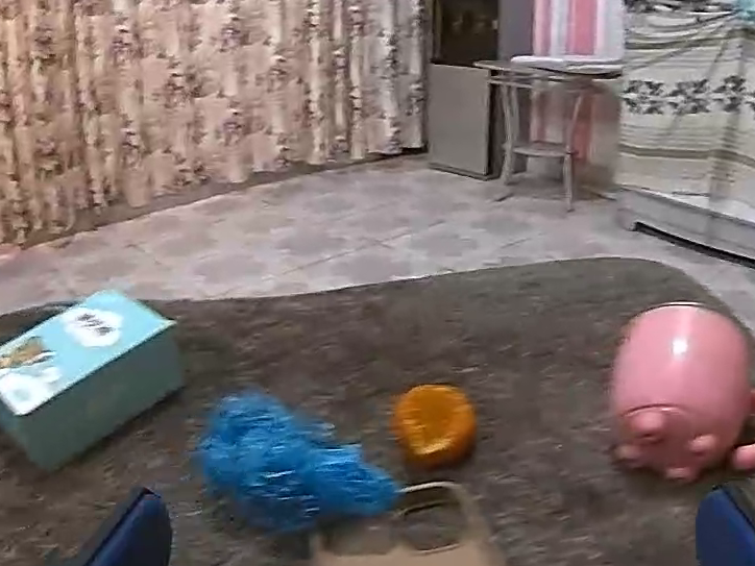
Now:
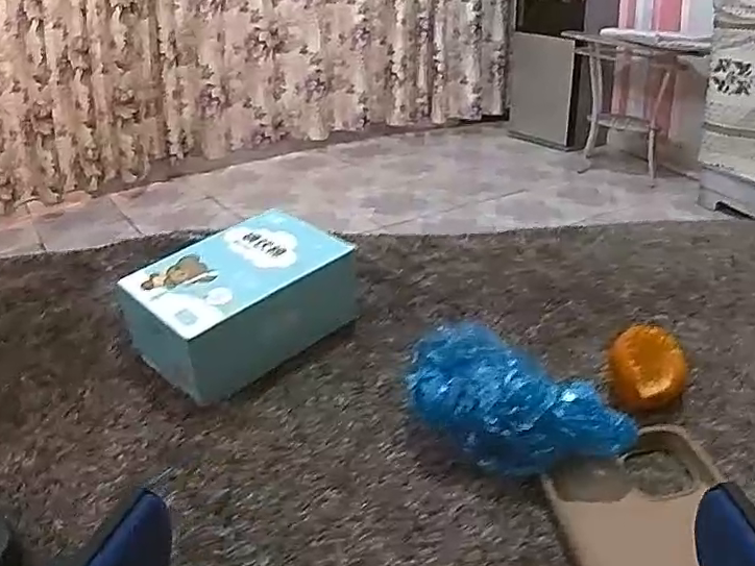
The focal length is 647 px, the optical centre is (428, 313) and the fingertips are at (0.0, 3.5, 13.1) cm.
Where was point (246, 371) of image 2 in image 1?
[78, 439]
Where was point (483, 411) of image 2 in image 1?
[248, 476]
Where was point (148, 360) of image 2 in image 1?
[4, 430]
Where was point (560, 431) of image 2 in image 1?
[321, 492]
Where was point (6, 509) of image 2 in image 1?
out of view
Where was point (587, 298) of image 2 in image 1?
[397, 355]
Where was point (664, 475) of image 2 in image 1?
[439, 529]
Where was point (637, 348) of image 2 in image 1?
[420, 407]
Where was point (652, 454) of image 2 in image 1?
[431, 509]
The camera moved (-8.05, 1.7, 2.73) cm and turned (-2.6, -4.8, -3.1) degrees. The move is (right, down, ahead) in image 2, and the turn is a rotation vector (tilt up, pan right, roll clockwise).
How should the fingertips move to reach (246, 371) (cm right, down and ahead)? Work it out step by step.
Same point in image 1: (78, 439)
Lens distortion: too large to triangulate
Depth ≈ 30.5 cm
Right of the camera ≈ -8.9 cm
Down from the camera ≈ 2.8 cm
From the fingertips = (right, down, depth) - fingertips = (-8.9, 2.8, 30.5) - (0.0, 3.5, 13.1) = (-8.9, -0.7, 17.4) cm
Is that point where the fingertips would close? no
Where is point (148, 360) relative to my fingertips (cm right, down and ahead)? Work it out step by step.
Same point in image 1: (4, 430)
Lens distortion: too large to triangulate
Depth ≈ 31.4 cm
Right of the camera ≈ -14.6 cm
Down from the camera ≈ 2.4 cm
From the fingertips = (right, down, depth) - fingertips = (-14.6, 2.4, 31.4) - (0.0, 3.5, 13.1) = (-14.6, -1.1, 18.3) cm
Is that point where the fingertips would close? no
